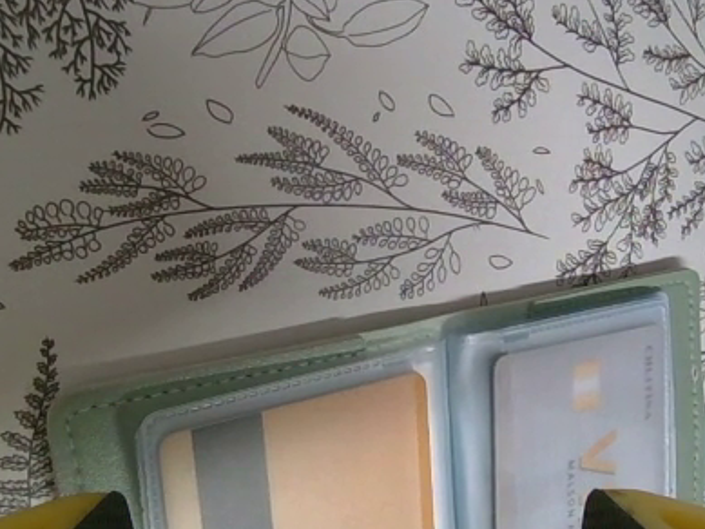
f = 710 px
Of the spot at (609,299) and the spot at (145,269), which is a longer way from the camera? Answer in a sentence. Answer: That would be the spot at (609,299).
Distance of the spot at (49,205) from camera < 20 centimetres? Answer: Yep.
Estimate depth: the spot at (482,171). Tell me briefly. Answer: 15.4 centimetres or so.
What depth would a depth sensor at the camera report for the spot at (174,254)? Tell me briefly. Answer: About 12.3 centimetres.
